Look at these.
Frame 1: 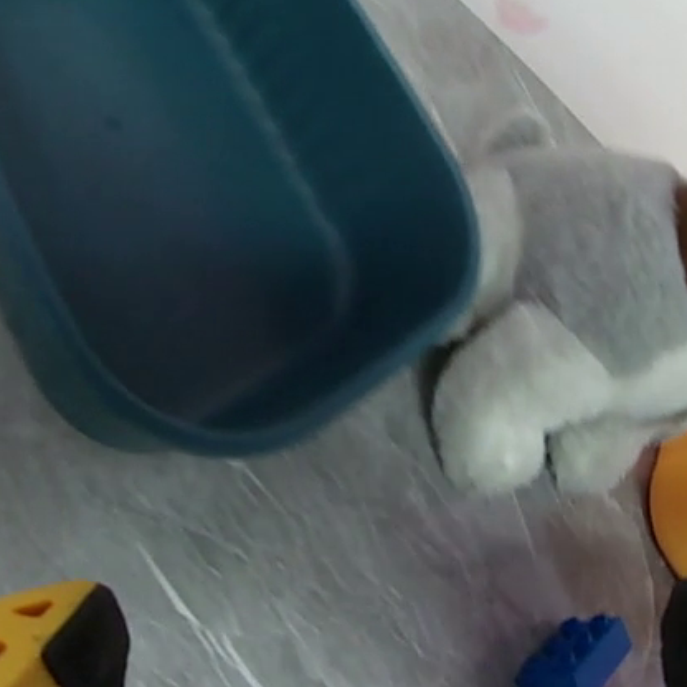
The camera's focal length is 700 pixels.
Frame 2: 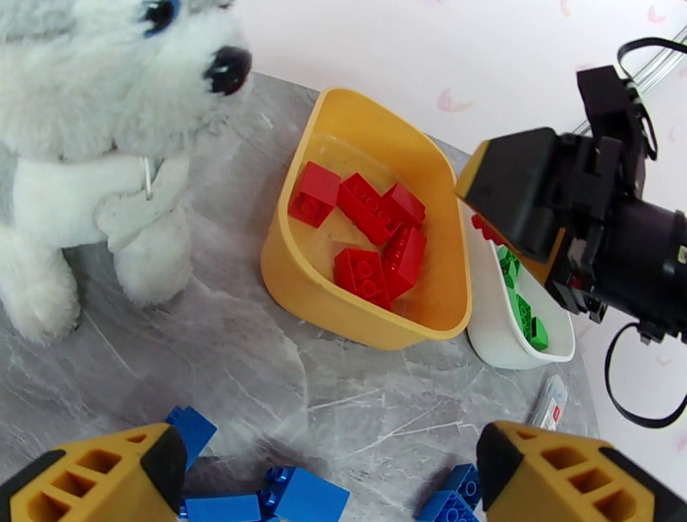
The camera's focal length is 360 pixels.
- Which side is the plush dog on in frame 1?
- Right.
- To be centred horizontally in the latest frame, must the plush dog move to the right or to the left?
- Right.
